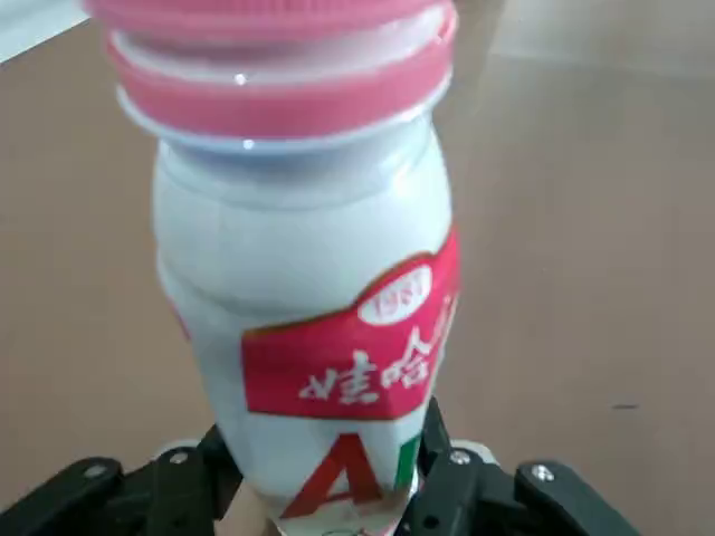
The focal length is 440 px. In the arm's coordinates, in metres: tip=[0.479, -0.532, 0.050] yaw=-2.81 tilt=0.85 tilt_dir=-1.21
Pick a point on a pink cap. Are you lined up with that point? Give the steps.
Pink cap: at (241, 21)
Spot straight below the gripper: (346, 461)
Error right in the image ~ 0.003 m
Error up in the image ~ -0.018 m, ignoring height (the point only appears above the landing spot because of the viewpoint)
Image right, in the arm's axes = (cos(yaw), sin(yaw)) = (cos(-2.81), sin(-2.81)) = (-0.946, -0.326)
Image up, in the arm's axes = (-sin(yaw), cos(yaw)) = (0.326, -0.946)
Move = error right * image right + error up * image up = 0.003 * (-0.946, -0.326) + (-0.018) * (0.326, -0.946) = (-0.009, 0.016) m
Target = tip + move = (0.479, -0.532) + (-0.009, 0.016) = (0.470, -0.516) m
Length of the move = sqrt((-0.009)**2 + 0.016**2) = 0.018 m
Lined up (within 0.02 m)? 0.018 < 0.02, so yes
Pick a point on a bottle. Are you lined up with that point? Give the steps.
Bottle: at (308, 248)
Spot straight below the gripper: (346, 461)
Error right in the image ~ 0.007 m, ignoring height (the point only appears left of the landing spot because of the viewpoint)
Error up in the image ~ -0.026 m, ignoring height (the point only appears above the landing spot because of the viewpoint)
Image right, in the arm's axes = (cos(yaw), sin(yaw)) = (cos(-2.81), sin(-2.81)) = (-0.946, -0.326)
Image up, in the arm's axes = (-sin(yaw), cos(yaw)) = (0.326, -0.946)
Move = error right * image right + error up * image up = 0.007 * (-0.946, -0.326) + (-0.026) * (0.326, -0.946) = (-0.015, 0.022) m
Target = tip + move = (0.479, -0.532) + (-0.015, 0.022) = (0.464, -0.510) m
Length of the move = sqrt((-0.015)**2 + 0.022**2) = 0.027 m
Lined up (within 0.02 m)? 0.027 >= 0.02, so no
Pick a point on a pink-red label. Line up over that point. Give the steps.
Pink-red label: at (361, 362)
Spot straight below the gripper: (346, 461)
Error right in the image ~ 0.014 m
Error up in the image ~ -0.031 m, ignoring height (the point only appears above the landing spot because of the viewpoint)
Image right, in the arm's axes = (cos(yaw), sin(yaw)) = (cos(-2.81), sin(-2.81)) = (-0.946, -0.326)
Image up, in the arm's axes = (-sin(yaw), cos(yaw)) = (0.326, -0.946)
Move = error right * image right + error up * image up = 0.014 * (-0.946, -0.326) + (-0.031) * (0.326, -0.946) = (-0.023, 0.025) m
Target = tip + move = (0.479, -0.532) + (-0.023, 0.025) = (0.456, -0.507) m
Length of the move = sqrt((-0.023)**2 + 0.025**2) = 0.034 m
Lined up before moving (within 0.02 m)? 0.034 >= 0.02, so no
